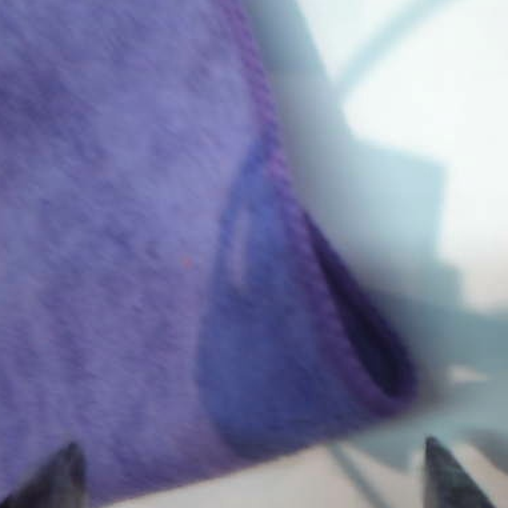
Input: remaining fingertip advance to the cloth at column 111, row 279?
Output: 54 millimeters
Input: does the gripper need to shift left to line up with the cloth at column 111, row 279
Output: yes
